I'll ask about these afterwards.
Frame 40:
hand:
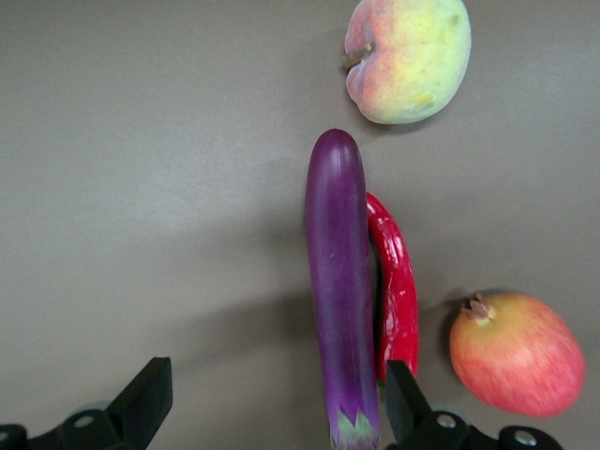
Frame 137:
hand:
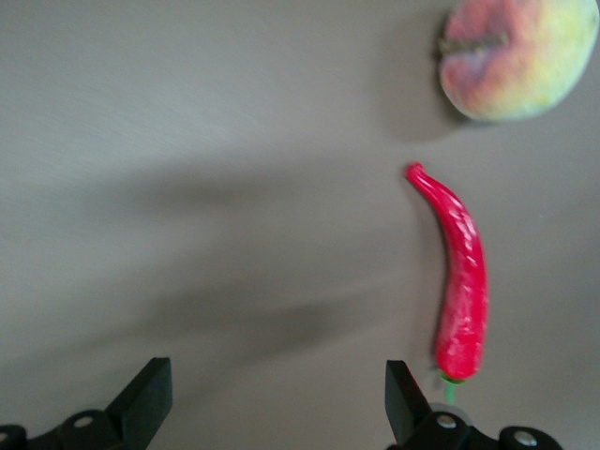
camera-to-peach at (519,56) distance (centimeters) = 18.4
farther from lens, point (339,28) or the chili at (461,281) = chili at (461,281)
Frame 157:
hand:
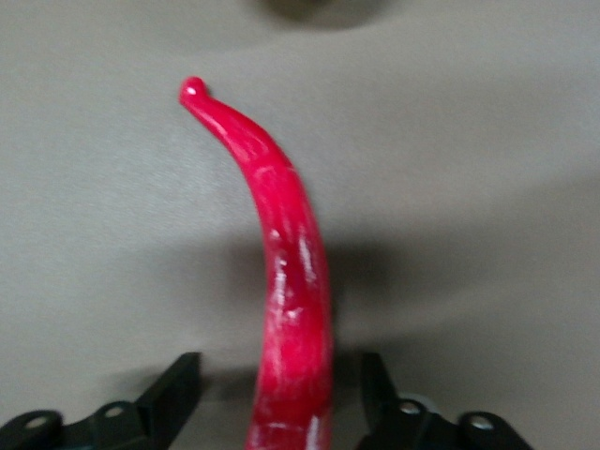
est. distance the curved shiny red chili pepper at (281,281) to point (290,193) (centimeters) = 3.2
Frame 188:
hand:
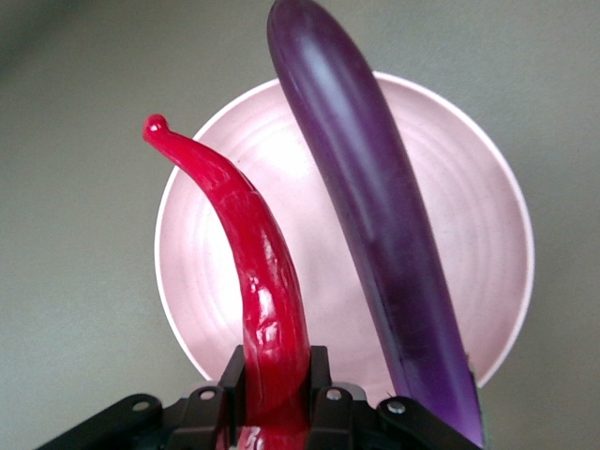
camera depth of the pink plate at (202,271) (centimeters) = 22.0
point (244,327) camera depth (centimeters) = 14.3
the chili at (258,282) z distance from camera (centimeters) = 14.1
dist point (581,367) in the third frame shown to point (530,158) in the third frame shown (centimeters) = 9.5
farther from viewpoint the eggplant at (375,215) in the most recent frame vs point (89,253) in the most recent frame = point (89,253) in the most recent frame
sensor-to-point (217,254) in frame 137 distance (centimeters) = 22.2
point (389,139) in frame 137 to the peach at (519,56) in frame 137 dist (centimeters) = 8.3
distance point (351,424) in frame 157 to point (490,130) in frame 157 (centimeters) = 13.8
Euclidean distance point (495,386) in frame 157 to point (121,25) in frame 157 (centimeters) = 21.6
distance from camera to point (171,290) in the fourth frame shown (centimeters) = 21.2
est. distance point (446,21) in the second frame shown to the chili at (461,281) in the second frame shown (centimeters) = 17.5
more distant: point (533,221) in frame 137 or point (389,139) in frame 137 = point (533,221) in frame 137
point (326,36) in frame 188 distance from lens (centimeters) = 13.8
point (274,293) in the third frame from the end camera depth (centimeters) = 23.8
